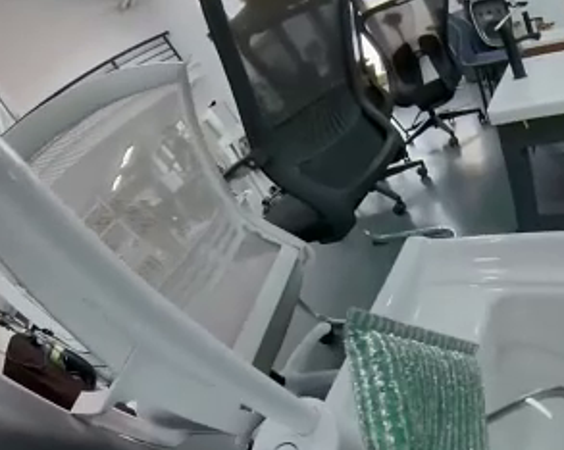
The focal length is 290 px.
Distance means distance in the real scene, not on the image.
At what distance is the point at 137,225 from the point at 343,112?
2.002 feet

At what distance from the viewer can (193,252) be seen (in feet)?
1.900

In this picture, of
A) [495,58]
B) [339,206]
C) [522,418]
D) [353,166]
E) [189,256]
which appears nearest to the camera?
[522,418]

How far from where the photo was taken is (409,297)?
27.0 centimetres

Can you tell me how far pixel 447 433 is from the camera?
0.274 ft

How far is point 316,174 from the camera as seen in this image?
71.4cm

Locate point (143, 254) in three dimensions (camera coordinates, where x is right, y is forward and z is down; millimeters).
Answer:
(-223, 489, 38)

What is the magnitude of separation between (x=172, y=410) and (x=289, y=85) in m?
0.679

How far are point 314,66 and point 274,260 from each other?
1.607 feet

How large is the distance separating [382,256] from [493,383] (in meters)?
1.075

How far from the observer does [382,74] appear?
69.95 inches

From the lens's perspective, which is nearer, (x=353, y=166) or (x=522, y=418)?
(x=522, y=418)

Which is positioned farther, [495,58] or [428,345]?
[495,58]

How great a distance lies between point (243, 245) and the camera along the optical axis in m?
0.688

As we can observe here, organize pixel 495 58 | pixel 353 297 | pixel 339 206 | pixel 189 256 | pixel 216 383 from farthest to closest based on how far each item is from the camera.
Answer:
pixel 495 58
pixel 353 297
pixel 339 206
pixel 189 256
pixel 216 383

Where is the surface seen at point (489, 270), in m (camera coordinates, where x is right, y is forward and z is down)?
(0.196, 0.232, 0.033)

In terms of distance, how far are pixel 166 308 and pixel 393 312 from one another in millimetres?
225

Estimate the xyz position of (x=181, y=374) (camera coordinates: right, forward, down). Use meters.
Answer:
(-0.170, 0.435, 0.219)

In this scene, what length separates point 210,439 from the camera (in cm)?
52.3

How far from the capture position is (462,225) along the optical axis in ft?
3.552

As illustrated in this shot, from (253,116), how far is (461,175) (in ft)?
4.162

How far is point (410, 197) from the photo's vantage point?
152.8 centimetres
